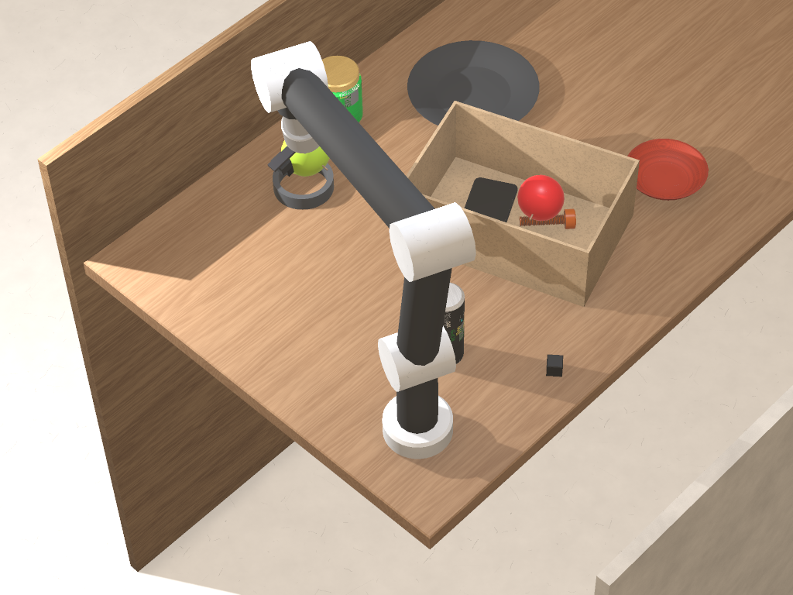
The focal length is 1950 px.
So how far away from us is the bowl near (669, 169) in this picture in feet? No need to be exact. about 10 ft
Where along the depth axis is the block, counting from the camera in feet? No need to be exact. about 9 ft
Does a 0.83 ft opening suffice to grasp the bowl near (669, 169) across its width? yes
